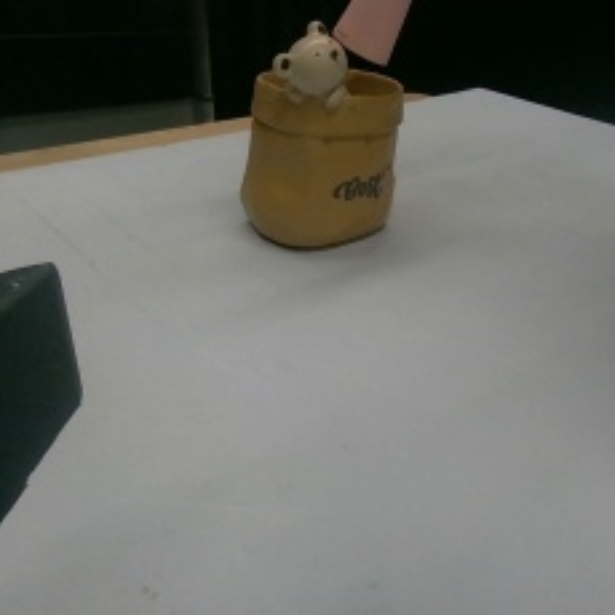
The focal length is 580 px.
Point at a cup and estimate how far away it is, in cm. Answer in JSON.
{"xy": [322, 161], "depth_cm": 27.9}
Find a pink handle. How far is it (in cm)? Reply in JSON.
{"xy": [370, 28], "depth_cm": 25.6}
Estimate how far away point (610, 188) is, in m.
0.422
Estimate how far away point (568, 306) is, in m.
0.278
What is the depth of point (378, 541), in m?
0.161
